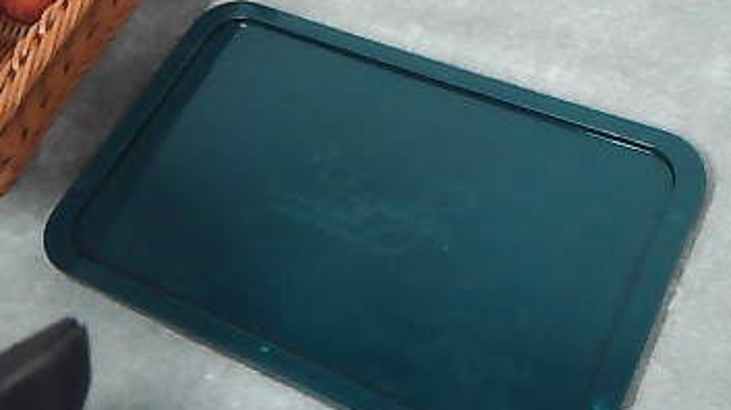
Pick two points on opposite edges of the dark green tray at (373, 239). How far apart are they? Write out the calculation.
Real size ≈ 16.2 cm
Edge pixels: (303, 390), (458, 69)
Size in the image = √((458 - 303)² + (390 - 69)²) = 356 px
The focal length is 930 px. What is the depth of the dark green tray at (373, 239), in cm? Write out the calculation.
Depth = focal length · real size / size in the image = 930 · 16.2 / 356 = 42.3 cm
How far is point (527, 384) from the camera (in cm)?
36.0
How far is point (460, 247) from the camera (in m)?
0.395
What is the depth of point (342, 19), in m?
0.480
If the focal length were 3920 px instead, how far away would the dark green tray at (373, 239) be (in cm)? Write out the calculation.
Depth = focal length · real size / size in the image = 3920 · 16.2 / 356 = 178.4 cm
